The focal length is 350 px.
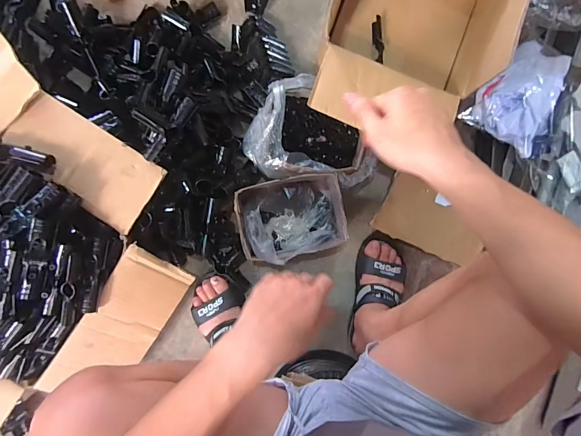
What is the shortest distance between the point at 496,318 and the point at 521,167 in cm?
50.0

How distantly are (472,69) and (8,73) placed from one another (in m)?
0.805

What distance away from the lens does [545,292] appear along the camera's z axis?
32.6cm

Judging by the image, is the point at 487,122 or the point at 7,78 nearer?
the point at 7,78

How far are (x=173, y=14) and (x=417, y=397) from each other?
2.587 ft

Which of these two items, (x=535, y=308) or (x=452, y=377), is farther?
(x=452, y=377)

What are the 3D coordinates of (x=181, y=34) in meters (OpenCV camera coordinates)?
(-0.216, -0.365, 0.702)

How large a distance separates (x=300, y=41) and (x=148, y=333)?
27.04 inches

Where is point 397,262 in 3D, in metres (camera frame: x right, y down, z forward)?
(0.230, 0.096, 0.761)

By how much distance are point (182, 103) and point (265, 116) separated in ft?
0.515

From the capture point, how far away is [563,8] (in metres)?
0.666

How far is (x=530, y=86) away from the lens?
2.167 ft

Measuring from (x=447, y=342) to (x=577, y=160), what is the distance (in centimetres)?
50.1

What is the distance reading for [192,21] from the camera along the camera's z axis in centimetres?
70.5

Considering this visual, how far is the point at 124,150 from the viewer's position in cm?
62.7

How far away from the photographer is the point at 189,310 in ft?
2.494

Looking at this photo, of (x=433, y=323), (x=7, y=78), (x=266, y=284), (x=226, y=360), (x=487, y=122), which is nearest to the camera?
(x=226, y=360)

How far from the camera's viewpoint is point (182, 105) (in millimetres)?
604

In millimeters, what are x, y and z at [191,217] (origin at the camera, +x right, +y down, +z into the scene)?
(-191, -1, 682)

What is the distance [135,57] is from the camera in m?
0.690

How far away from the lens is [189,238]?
0.688 meters

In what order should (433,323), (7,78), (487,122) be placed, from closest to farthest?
(433,323)
(7,78)
(487,122)

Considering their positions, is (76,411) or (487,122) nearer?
(76,411)
